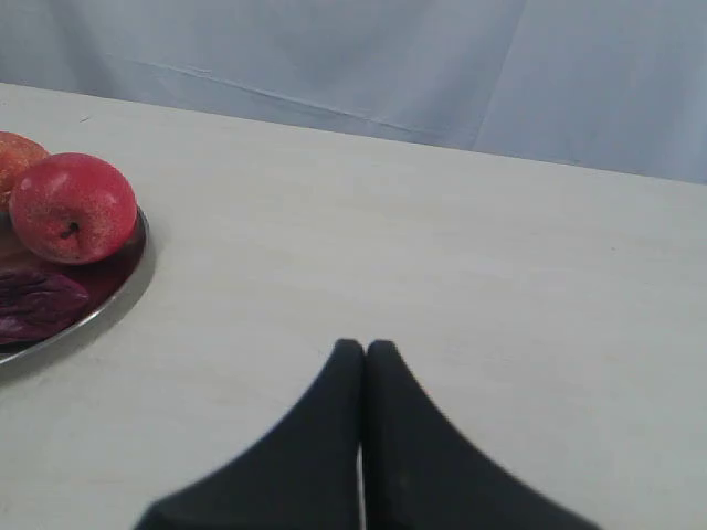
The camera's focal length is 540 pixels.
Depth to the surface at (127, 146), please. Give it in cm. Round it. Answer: 59 cm or so.
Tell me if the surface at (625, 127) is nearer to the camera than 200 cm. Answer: Yes.
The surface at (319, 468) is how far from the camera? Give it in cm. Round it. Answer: The depth is 7 cm.
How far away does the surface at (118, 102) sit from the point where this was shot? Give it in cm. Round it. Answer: Close to 69 cm.
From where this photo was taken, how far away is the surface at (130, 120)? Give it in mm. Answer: Looks like 647 mm.
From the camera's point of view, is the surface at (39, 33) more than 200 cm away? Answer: No.
